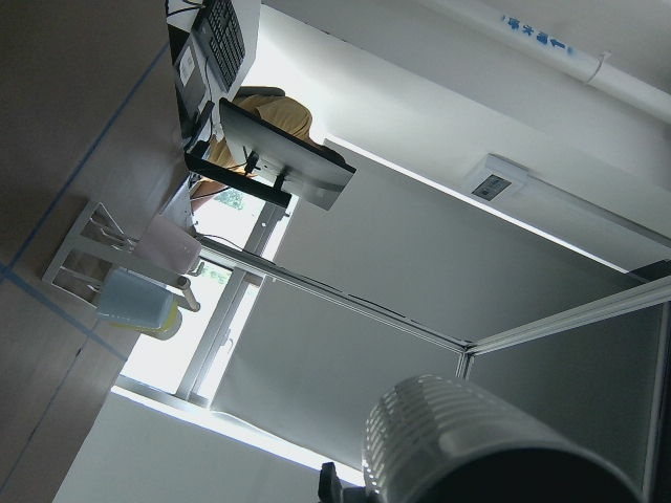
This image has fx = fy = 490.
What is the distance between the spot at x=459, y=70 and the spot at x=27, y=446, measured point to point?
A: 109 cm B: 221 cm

B

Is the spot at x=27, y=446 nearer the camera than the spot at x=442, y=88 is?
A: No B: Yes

B

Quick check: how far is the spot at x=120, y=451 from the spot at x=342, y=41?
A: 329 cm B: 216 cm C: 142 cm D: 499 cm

B

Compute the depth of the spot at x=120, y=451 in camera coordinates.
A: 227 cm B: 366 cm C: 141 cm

A

